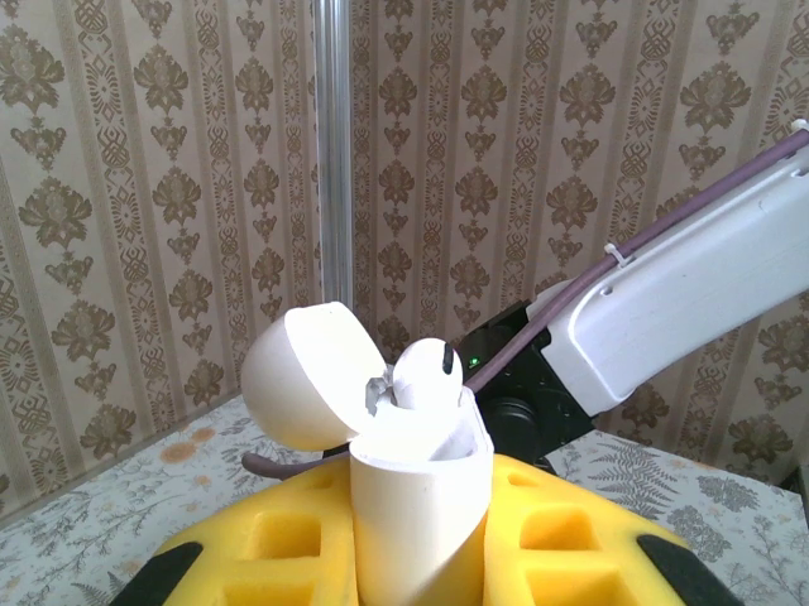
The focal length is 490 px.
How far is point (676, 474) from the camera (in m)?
0.594
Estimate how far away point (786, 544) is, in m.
0.498
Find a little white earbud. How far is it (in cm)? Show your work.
Pixel: (427, 373)
Endpoints: (393, 375), (462, 375)
Apparent span = 462 − 393 = 69 px
Actual span ≈ 1.4 cm
Distance = focal length × actual span / apparent span = 490 × 1.4 / 69 = 9.9 cm
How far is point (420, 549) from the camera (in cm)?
6.6
